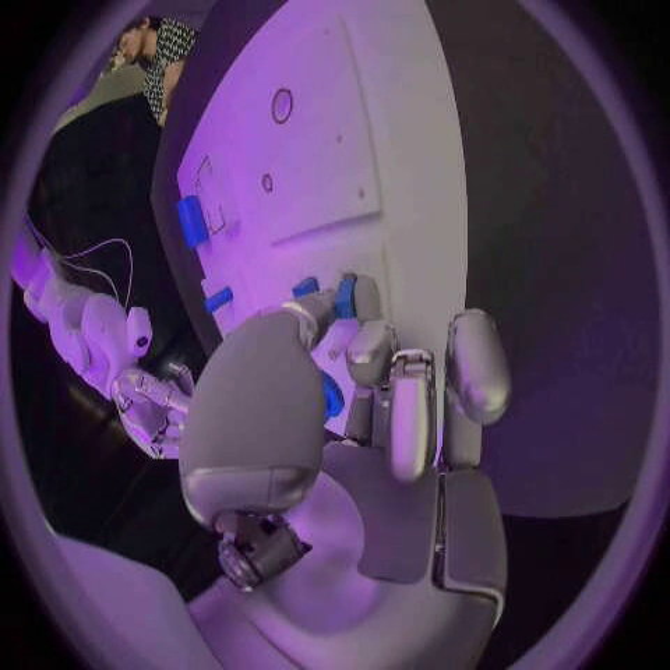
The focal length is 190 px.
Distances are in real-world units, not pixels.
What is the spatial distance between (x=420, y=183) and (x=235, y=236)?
189 millimetres

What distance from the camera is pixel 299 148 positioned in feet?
0.346

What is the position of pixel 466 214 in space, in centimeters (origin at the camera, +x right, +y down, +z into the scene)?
(7.2, -5.4, 8.2)

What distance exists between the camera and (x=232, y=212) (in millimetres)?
163

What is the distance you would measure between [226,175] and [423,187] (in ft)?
0.608

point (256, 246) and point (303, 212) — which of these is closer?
point (303, 212)

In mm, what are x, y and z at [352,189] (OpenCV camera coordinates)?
(10, -72, 103)

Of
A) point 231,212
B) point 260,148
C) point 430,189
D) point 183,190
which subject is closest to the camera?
point 430,189

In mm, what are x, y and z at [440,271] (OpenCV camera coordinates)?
(63, -31, 102)

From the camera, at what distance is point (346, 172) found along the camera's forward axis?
0.327 feet

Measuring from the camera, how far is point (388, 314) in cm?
13.0

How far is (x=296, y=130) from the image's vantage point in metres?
0.100

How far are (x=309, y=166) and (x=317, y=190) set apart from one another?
0.015 m

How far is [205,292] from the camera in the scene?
0.277 m

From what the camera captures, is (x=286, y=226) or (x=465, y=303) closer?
(x=465, y=303)

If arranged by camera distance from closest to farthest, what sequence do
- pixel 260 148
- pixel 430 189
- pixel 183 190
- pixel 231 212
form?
pixel 430 189 < pixel 260 148 < pixel 231 212 < pixel 183 190

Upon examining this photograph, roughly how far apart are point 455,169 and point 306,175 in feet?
0.309

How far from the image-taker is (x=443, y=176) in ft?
0.262

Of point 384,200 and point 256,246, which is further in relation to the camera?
point 256,246

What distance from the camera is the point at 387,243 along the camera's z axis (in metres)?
0.112

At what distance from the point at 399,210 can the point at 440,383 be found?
0.342ft

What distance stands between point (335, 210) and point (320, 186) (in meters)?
0.017

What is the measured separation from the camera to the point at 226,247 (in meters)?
0.200
